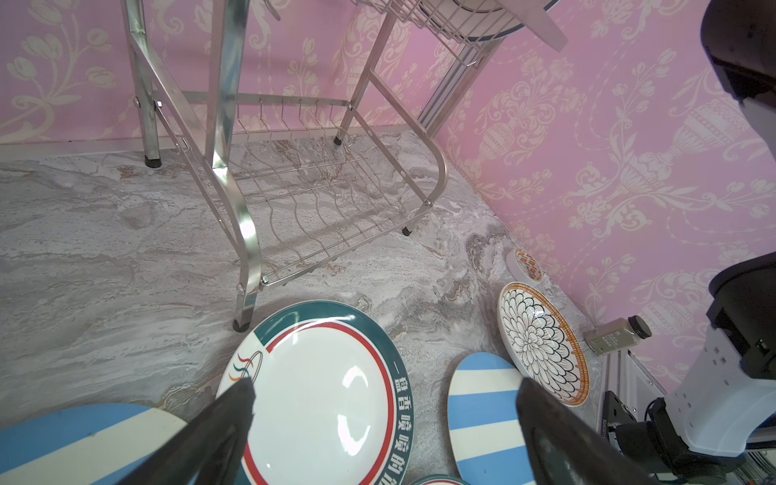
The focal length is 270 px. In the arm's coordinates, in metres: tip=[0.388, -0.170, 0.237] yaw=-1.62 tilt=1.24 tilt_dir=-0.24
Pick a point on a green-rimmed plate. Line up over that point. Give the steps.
Green-rimmed plate: at (319, 359)
Going straight down, the gripper lands at: (264, 458)
Offset right in the image ≈ 0.037 m
Offset up in the image ≈ 0.085 m
Image right, in the arm's axes = (cos(yaw), sin(yaw)) = (cos(-1.62), sin(-1.62)) = (-0.049, -0.999)
Image up, in the arm's axes = (-sin(yaw), cos(yaw)) = (0.999, -0.049)
Move = offset right * image right + offset up * image up = 0.037 * (-0.049, -0.999) + 0.085 * (0.999, -0.049) = (0.083, -0.041) m
Target = tip + move = (0.388, -0.170) + (0.083, -0.041) = (0.471, -0.211) m
Distance to move = sqrt(0.083^2 + (-0.041)^2) = 0.093 m
Already lined up (within 0.02 m)? 0.093 >= 0.02, so no
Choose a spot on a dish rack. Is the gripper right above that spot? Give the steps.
Dish rack: at (351, 197)
Going straight down, the gripper lands at: (264, 458)
Offset right in the image ≈ 0.057 m
Offset up in the image ≈ 0.355 m
Image right, in the arm's axes = (cos(yaw), sin(yaw)) = (cos(-1.62), sin(-1.62)) = (-0.049, -0.999)
Image up, in the arm's axes = (-sin(yaw), cos(yaw)) = (0.999, -0.049)
Move = offset right * image right + offset up * image up = 0.057 * (-0.049, -0.999) + 0.355 * (0.999, -0.049) = (0.352, -0.074) m
Target = tip + move = (0.388, -0.170) + (0.352, -0.074) = (0.740, -0.244) m
Distance to move = sqrt(0.352^2 + (-0.074)^2) = 0.360 m
Lined up (within 0.02 m)? 0.360 >= 0.02, so no
